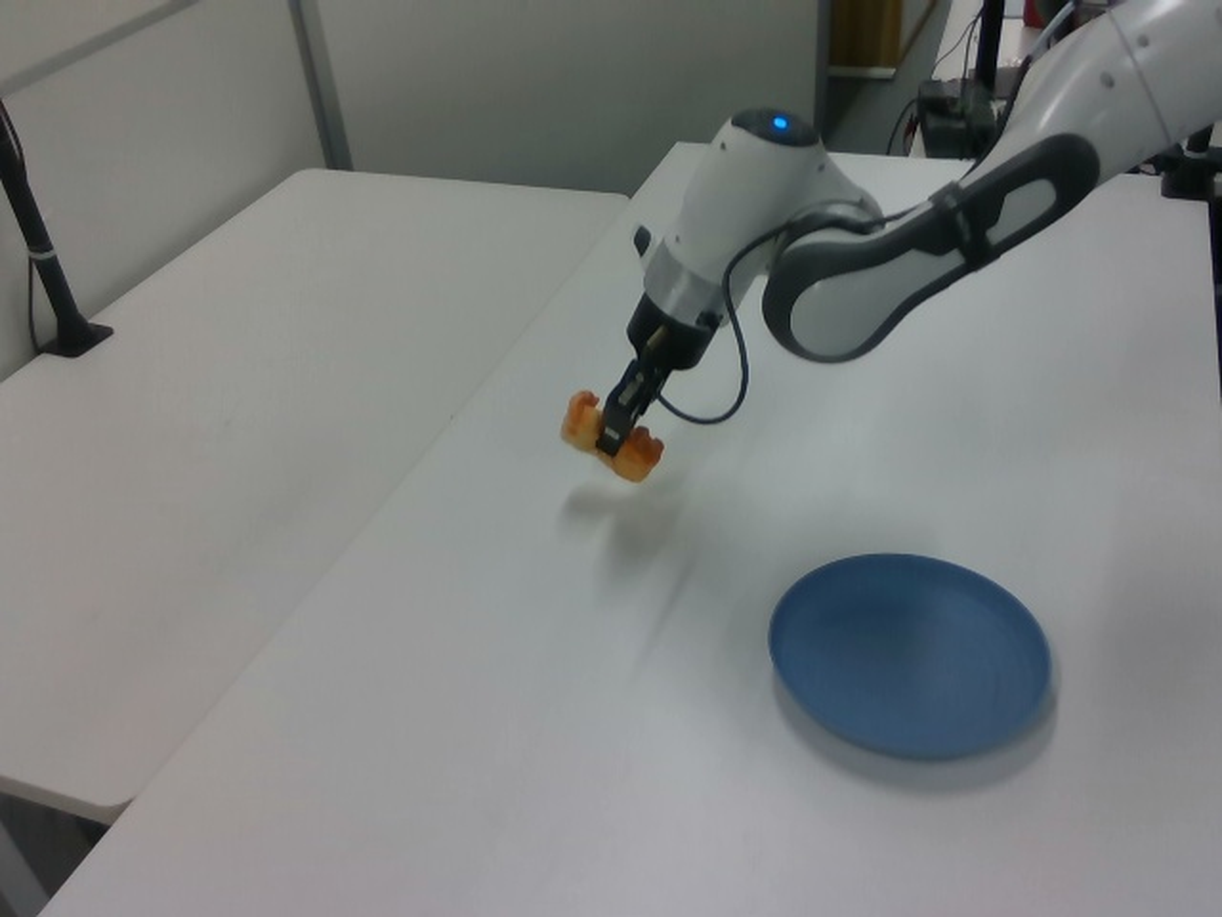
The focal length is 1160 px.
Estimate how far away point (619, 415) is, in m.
1.061
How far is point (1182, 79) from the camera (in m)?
0.814
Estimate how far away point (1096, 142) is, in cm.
83.7
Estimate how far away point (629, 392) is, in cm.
104.7
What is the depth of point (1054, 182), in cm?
83.5
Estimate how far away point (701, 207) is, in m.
0.948
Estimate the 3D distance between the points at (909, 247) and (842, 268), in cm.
5.0
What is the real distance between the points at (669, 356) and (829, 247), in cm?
19.8
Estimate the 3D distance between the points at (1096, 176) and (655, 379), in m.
0.406
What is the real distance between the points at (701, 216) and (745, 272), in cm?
6.4
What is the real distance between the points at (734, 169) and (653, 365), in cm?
19.9
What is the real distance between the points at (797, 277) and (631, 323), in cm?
20.6
